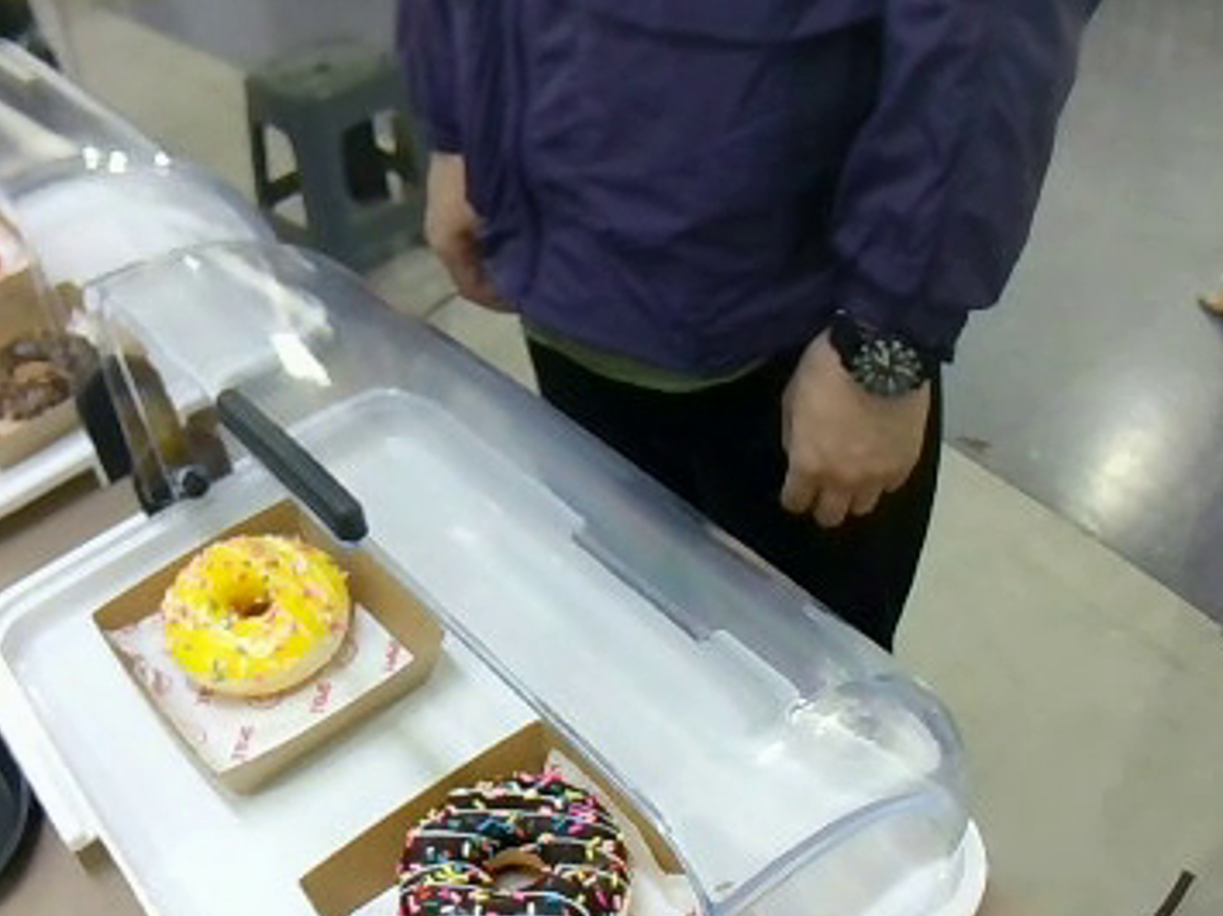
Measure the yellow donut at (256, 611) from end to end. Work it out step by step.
True span ~ 9.5 cm
Endpoints: (163, 618), (349, 618)
Apparent span = 349 - 163 = 186 px
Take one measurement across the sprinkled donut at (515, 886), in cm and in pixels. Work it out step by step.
True span ~ 9.0 cm
Endpoints: (401, 881), (628, 881)
Apparent span = 628 - 401 = 227 px
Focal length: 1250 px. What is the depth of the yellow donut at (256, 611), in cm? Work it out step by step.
Distance from the camera = focal length * true span / apparent span = 1250 * 9.5 / 186 = 63.8 cm
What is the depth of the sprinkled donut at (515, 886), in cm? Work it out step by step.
Distance from the camera = focal length * true span / apparent span = 1250 * 9.0 / 227 = 49.6 cm
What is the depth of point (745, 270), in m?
0.70
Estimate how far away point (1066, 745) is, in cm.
152.1
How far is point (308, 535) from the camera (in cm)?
65.9
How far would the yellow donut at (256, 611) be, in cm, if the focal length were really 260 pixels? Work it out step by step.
Distance from the camera = focal length * true span / apparent span = 260 * 9.5 / 186 = 13.3 cm
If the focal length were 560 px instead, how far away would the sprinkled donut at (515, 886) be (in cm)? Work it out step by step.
Distance from the camera = focal length * true span / apparent span = 560 * 9.0 / 227 = 22.2 cm
